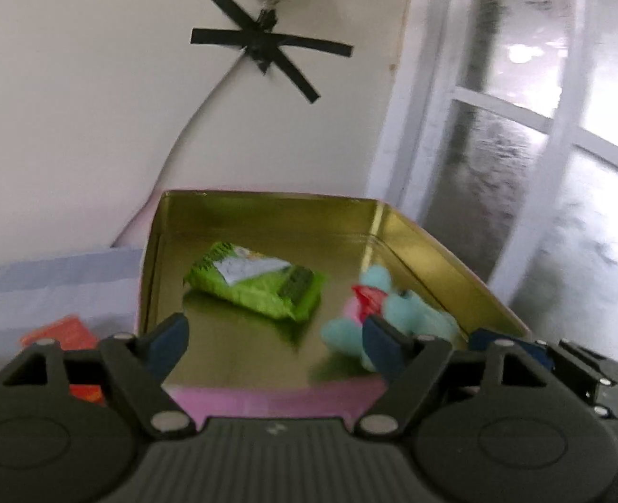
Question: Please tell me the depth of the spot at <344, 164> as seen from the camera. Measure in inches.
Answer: 22.7 in

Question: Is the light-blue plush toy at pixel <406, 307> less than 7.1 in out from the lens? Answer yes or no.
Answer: No

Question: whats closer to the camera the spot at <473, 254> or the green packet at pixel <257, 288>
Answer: The green packet at pixel <257, 288>

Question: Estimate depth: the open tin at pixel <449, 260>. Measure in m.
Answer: 0.372 m

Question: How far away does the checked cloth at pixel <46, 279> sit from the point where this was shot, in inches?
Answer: 11.6 in

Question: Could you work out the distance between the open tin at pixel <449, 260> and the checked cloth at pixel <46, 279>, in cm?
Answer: 43.9 cm

